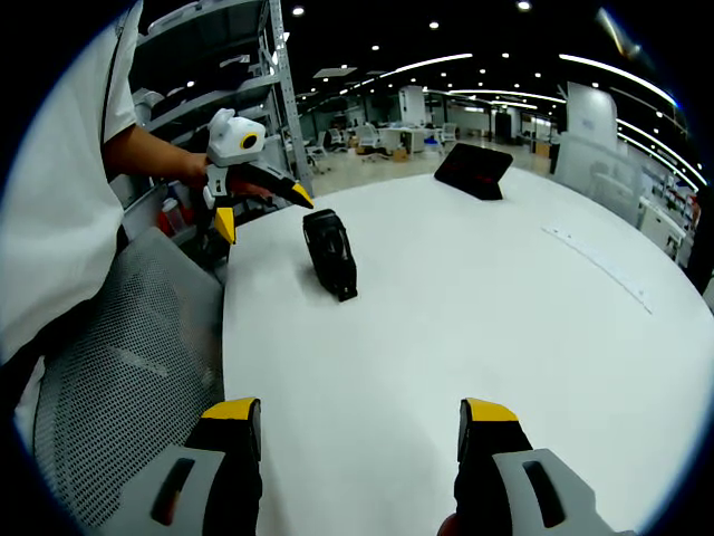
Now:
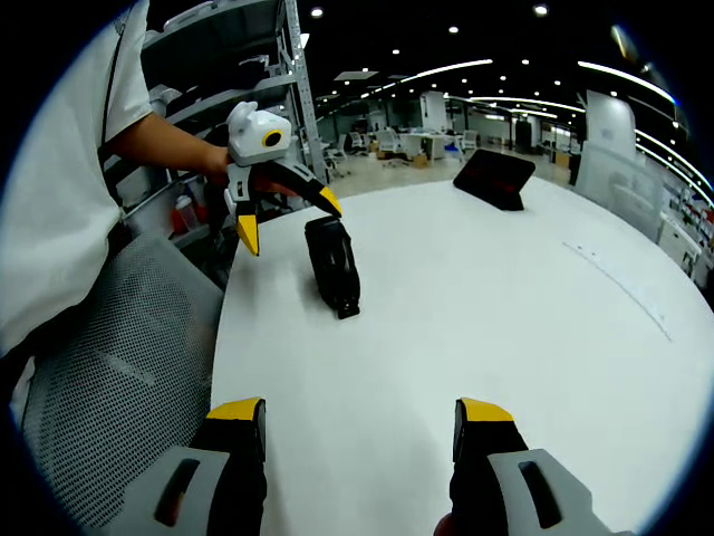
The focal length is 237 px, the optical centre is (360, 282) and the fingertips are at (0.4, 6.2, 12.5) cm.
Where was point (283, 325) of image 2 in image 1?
[286, 313]
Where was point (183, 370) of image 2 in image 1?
[191, 364]
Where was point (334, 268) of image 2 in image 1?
[333, 256]
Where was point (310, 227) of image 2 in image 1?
[308, 220]
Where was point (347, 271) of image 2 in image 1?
[345, 259]
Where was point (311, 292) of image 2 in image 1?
[310, 282]
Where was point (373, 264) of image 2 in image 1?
[365, 256]
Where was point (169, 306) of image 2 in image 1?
[173, 301]
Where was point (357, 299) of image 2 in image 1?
[355, 285]
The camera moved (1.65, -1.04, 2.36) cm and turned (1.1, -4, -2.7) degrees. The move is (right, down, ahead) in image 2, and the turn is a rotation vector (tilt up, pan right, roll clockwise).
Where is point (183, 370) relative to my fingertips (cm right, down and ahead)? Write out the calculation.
Match in image 1: (191, 364)
Lens distortion: too large to triangulate
Depth ≈ 19.5 cm
Right of the camera ≈ -19.6 cm
Down from the camera ≈ 9.7 cm
From the fingertips = (right, down, depth) - fingertips = (-19.6, 9.7, 19.5) - (0.4, 6.2, 12.5) = (-20.0, 3.5, 7.0) cm
Between the fingers? no
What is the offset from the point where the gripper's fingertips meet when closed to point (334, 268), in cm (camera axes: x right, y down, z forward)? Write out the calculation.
Match in image 1: (333, 256)
Lens distortion: small
Without the rotation = (333, 256) rotated by (-1.1, 4, 2.7) degrees = (351, 260)
Disparity in x = 351 - 334 = 17 px
Pixels from centre = 351 - 360 = -9 px
Depth = (focal length * move right - pixels from centre * move ahead) / disparity = (237 * 1.65 - (-9) * 2.36) / 17 = (391.05 - (-21.24)) / 17 = 412.29 / 17 = 24.3 cm
Right of the camera = (x - centre x) * depth / focal length = (334 - 360) * 24.3 / 237 = -2.7 cm
Down from the camera = (y - centre y) * depth / focal length = (268 - 282) * 24.3 / 237 = -1.4 cm
From the fingertips = (right, down, depth) - fingertips = (-2.7, -1.4, 24.3) - (0.4, 6.2, 12.5) = (-3.1, -7.6, 11.8) cm
Between the fingers? no
